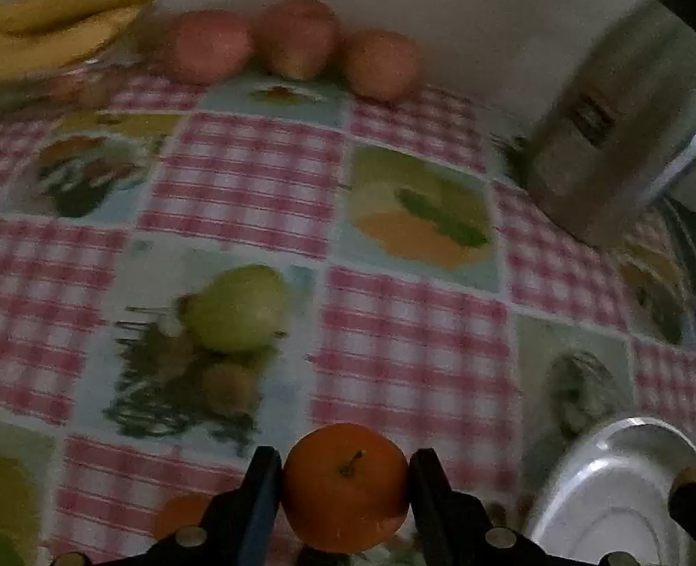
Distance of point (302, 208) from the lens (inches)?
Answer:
Approx. 10.5 inches
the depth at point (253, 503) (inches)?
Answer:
Approx. 3.2 inches
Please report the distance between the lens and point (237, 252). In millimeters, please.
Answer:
Approx. 240 millimeters
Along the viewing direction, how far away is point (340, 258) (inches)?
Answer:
Approx. 10.0 inches
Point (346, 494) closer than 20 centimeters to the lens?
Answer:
Yes
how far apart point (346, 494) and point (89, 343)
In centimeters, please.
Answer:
Approx. 17.2 centimeters
